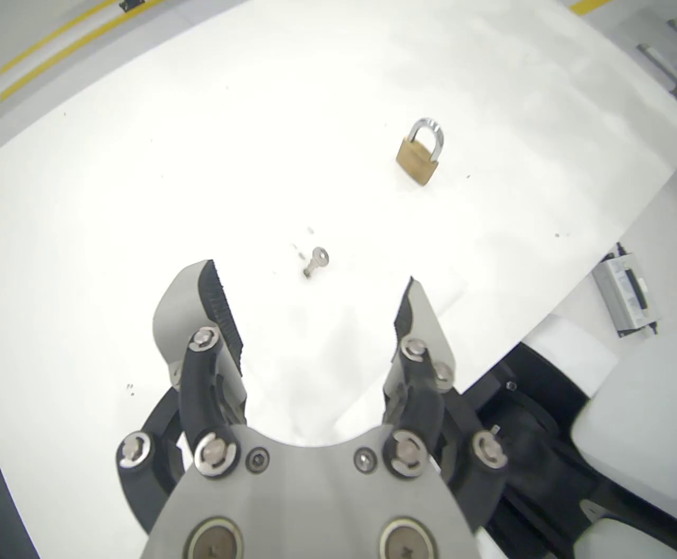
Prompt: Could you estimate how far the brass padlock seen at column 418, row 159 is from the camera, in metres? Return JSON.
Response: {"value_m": 0.252}

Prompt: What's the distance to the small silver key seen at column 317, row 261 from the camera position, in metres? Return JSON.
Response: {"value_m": 0.250}

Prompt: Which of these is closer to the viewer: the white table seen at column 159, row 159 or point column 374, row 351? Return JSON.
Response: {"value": "point column 374, row 351"}

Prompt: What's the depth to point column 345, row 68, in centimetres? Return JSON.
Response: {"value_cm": 31.8}

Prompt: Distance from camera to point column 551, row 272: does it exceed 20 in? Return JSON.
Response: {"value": false}

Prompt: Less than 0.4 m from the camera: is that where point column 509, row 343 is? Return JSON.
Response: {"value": true}

